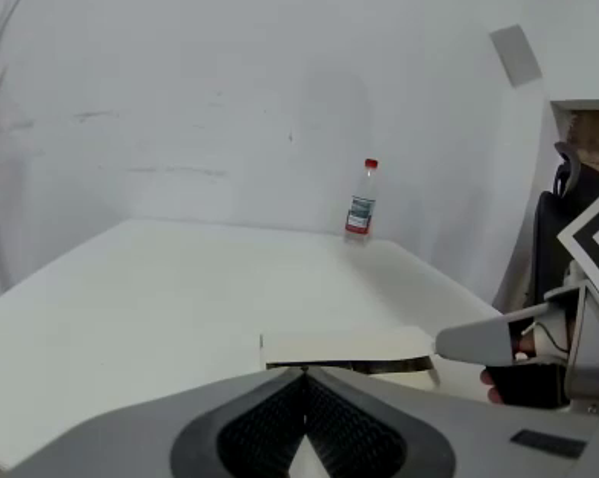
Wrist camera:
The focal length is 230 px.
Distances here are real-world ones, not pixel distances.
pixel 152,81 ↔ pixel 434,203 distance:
96.0 cm
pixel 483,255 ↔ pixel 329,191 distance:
77.9 cm
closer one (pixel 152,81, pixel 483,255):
pixel 152,81
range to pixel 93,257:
35.0 cm
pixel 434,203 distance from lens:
74.2 cm
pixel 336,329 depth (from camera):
29.2 cm
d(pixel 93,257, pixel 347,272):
49.8 cm
